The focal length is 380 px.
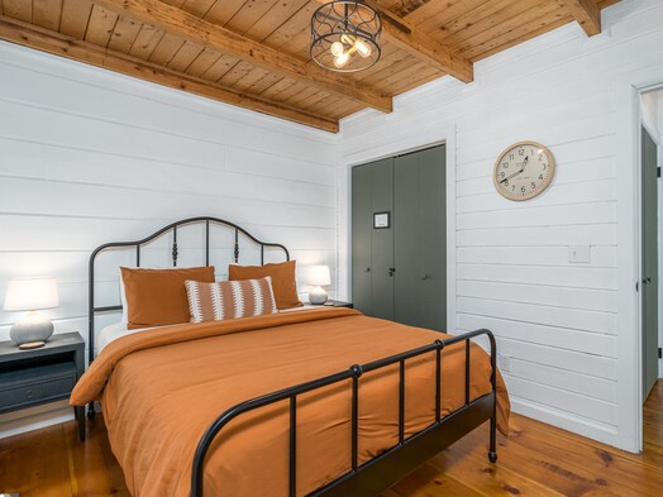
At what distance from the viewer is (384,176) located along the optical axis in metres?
3.82

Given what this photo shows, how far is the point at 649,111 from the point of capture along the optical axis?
2.98m

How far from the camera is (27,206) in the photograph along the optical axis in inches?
101

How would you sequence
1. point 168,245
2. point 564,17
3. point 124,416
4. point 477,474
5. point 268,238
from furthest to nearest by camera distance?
1. point 268,238
2. point 168,245
3. point 564,17
4. point 477,474
5. point 124,416

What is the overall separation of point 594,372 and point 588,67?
195 cm

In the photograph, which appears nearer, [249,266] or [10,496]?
[10,496]

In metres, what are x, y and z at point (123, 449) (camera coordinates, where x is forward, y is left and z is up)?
(1.50, 0.82, -0.79)

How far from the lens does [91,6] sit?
232 cm

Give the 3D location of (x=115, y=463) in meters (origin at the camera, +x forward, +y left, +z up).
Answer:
(2.14, 1.21, -1.21)

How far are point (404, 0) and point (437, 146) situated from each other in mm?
1334

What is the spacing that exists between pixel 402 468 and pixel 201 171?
109 inches

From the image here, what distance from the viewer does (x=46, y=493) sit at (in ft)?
6.16

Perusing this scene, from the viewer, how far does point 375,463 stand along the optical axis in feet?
4.68

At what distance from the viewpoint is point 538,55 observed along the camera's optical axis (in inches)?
102

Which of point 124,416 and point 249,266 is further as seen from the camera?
point 249,266

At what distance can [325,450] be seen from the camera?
1.29 meters

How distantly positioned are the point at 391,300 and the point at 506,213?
1422 millimetres

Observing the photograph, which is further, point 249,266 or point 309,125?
point 309,125

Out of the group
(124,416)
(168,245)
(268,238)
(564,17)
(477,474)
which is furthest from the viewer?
(268,238)

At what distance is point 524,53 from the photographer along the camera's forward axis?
2.67 m

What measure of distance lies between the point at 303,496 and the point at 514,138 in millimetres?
2632

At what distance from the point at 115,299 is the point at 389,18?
2.73m

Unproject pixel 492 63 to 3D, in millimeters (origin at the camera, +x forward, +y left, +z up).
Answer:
(2851, -1242, 1416)
